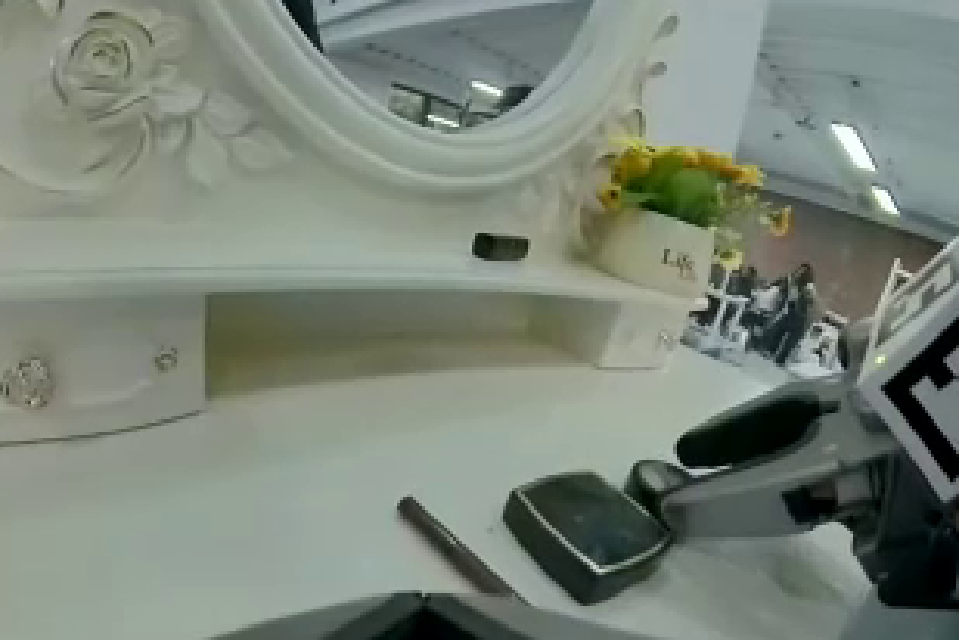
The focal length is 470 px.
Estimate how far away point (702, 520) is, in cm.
20.3
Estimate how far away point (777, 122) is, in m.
3.465
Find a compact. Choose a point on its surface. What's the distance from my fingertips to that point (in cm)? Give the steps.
Where the fingertips would meet: at (446, 576), depth ≈ 11.0 cm
Compact: at (585, 532), depth ≈ 19.8 cm
Forward = object depth - fingertip depth = 19.8 - 11.0 = 8.8 cm
Right of the fingertips ≈ 6.9 cm
Down from the fingertips ≈ 2.4 cm
Straight-line distance = sqrt(forward^2 + right^2 + down^2) = sqrt(8.8^2 + 6.9^2 + 2.4^2) = 11.4 cm
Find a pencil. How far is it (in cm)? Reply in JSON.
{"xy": [457, 545], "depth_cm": 19.5}
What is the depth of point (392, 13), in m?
4.380
